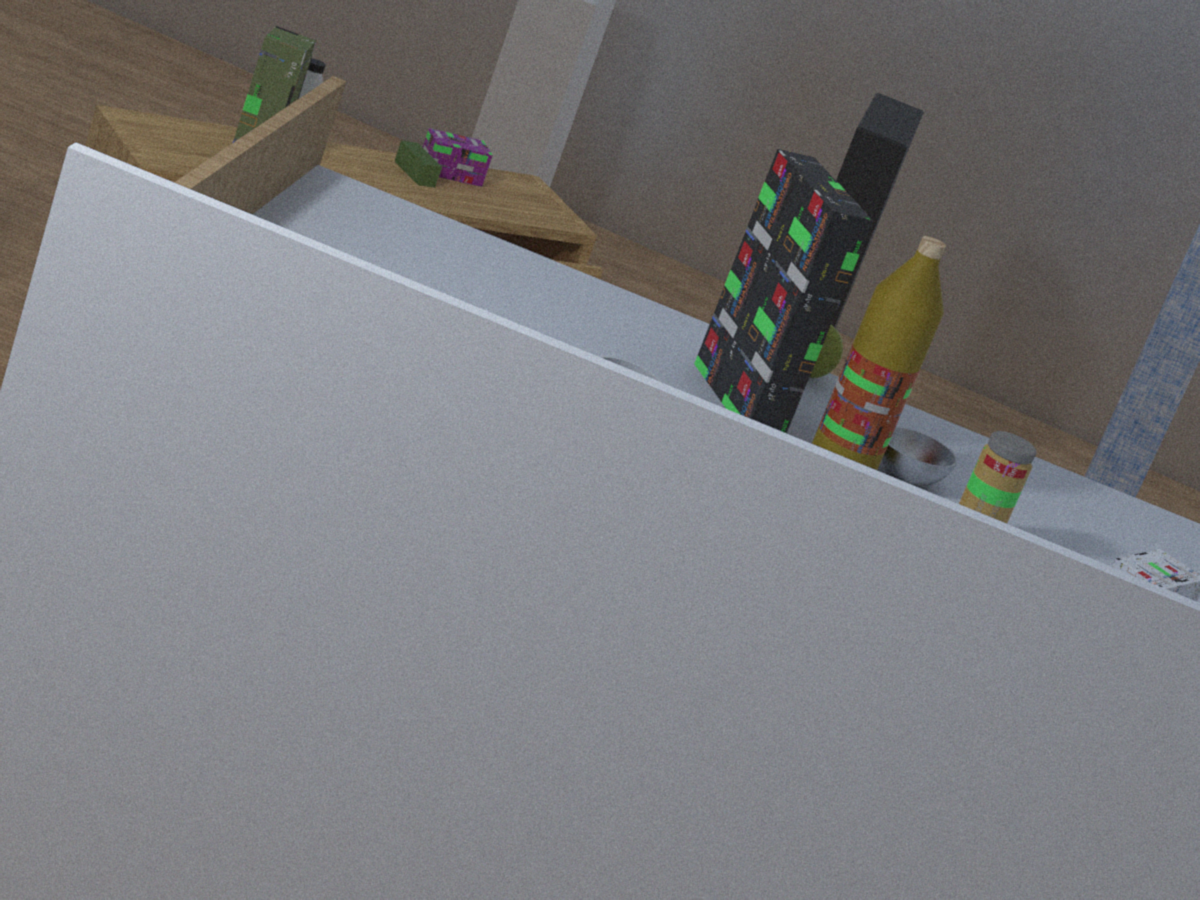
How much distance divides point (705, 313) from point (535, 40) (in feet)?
2.94

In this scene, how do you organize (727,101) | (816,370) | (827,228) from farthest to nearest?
(727,101), (816,370), (827,228)

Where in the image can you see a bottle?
[884, 359]

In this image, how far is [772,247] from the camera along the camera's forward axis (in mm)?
3371

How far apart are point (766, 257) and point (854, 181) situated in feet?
5.15

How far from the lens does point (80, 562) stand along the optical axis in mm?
2843

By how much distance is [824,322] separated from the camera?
3311 mm

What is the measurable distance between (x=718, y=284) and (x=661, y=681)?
3.95 meters

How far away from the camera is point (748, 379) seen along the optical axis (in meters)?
3.37

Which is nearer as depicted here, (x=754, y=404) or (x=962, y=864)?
(x=962, y=864)

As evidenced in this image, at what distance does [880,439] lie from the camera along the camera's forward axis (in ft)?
10.90

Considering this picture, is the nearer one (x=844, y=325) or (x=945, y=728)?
(x=945, y=728)

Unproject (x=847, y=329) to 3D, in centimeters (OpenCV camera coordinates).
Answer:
(60.3, -29.4, 661.6)

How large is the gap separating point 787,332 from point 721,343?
6.74 inches

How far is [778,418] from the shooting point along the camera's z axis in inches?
132.26

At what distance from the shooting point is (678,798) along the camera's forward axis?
2787mm

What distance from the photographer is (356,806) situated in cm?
287.0

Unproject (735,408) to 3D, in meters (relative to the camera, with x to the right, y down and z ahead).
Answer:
(0.169, -0.052, 3.392)

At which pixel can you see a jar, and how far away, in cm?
[999,476], 325.2 cm
